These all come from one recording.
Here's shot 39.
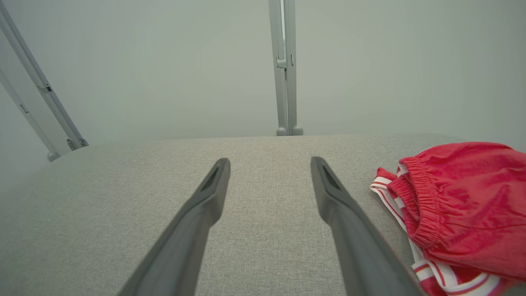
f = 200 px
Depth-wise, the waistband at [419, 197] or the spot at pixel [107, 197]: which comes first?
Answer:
the waistband at [419, 197]
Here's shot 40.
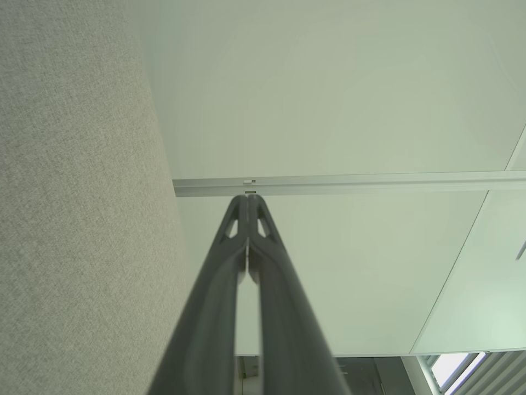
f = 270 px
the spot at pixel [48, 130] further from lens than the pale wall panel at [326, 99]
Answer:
no
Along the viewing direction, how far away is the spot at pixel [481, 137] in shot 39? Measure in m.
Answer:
0.734 m
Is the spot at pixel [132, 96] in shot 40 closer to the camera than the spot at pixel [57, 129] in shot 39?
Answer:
yes
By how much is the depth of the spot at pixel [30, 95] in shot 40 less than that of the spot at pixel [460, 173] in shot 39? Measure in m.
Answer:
0.079 m
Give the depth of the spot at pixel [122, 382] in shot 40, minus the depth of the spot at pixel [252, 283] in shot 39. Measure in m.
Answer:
0.042 m
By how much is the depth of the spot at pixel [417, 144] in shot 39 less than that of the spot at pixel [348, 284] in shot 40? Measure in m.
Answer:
0.655 m
